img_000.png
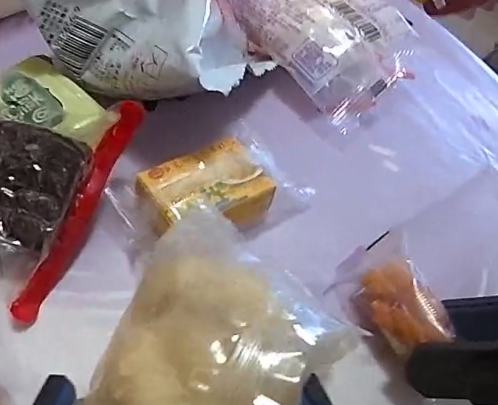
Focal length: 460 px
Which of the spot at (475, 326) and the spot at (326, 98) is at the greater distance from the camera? the spot at (326, 98)
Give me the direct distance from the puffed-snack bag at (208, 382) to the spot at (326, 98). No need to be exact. 14 centimetres
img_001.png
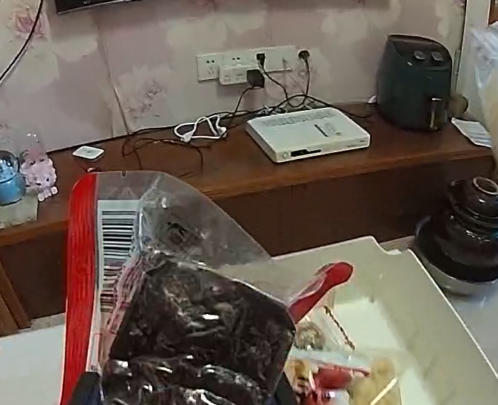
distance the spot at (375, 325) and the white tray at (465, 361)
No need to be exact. 12 centimetres
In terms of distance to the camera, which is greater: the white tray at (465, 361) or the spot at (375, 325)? the spot at (375, 325)
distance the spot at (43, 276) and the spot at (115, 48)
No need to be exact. 72 centimetres
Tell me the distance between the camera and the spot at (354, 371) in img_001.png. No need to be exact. 35 centimetres
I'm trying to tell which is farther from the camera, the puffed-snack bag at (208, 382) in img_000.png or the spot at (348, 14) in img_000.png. the spot at (348, 14) in img_000.png
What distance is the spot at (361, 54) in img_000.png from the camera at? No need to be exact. 20 centimetres
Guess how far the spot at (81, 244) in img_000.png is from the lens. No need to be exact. 15 centimetres
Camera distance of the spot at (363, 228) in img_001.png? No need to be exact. 149 centimetres
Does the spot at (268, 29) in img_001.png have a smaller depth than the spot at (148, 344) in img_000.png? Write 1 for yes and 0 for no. 0
